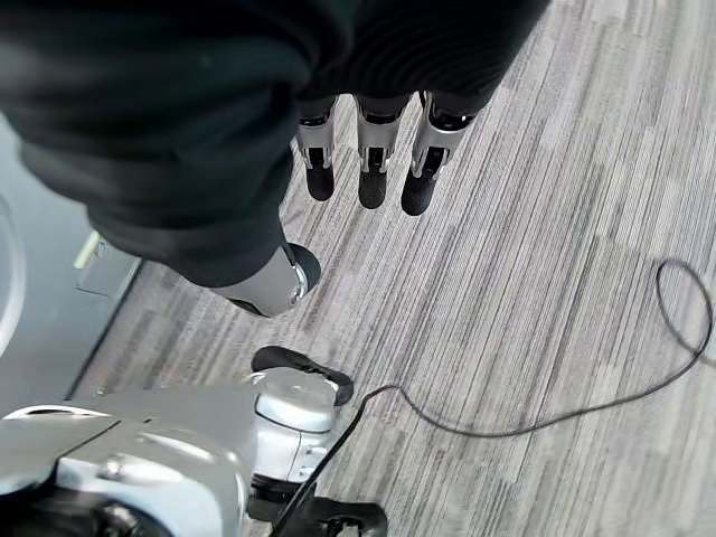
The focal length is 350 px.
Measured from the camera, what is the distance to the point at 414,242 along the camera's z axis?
2.171 feet

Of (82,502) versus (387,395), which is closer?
(82,502)

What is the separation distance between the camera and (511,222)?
0.664 meters

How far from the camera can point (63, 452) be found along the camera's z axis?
0.484 ft

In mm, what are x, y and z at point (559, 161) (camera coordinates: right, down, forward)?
(417, -234, 678)

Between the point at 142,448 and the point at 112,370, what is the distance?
55.8 cm

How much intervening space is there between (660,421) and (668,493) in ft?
0.398

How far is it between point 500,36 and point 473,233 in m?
0.635

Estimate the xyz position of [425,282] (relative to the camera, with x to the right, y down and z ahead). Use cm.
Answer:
(15.4, -0.2, 65.0)

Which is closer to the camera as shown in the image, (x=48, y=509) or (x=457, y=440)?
(x=48, y=509)

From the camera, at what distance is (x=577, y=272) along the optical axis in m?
0.647

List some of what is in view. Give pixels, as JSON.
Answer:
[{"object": "grey striped floor", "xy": [537, 292]}]

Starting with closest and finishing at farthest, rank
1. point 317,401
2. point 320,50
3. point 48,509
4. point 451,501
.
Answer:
point 320,50
point 48,509
point 317,401
point 451,501

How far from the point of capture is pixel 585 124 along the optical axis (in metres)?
0.684

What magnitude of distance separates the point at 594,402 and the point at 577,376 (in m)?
0.050

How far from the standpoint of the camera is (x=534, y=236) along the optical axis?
65.9cm

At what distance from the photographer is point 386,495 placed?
59.6 cm

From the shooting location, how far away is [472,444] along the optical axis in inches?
23.86
